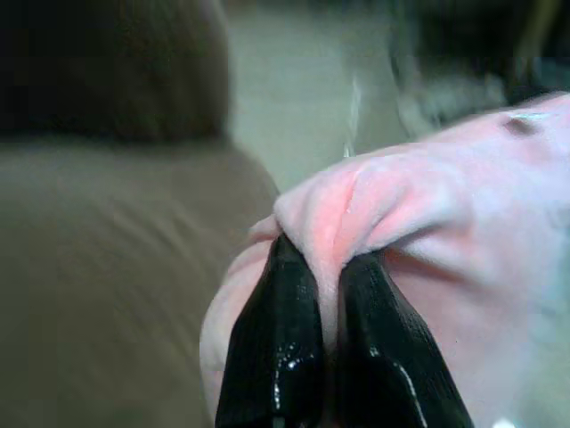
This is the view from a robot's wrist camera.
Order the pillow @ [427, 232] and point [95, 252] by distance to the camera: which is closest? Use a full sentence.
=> Of the pillow @ [427, 232] and point [95, 252], the shallower in depth is the pillow @ [427, 232].
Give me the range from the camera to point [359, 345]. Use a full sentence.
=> The distance between the lens and point [359, 345] is 6.3 centimeters.
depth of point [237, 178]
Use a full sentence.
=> Looking through the camera, point [237, 178] is about 40.4 centimeters away.
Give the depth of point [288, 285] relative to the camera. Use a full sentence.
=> The distance between the lens and point [288, 285] is 6.9 centimeters.
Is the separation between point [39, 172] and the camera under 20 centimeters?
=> No.
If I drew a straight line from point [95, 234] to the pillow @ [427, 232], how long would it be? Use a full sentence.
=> Measured point to point, point [95, 234] and the pillow @ [427, 232] are 29.3 centimeters apart.
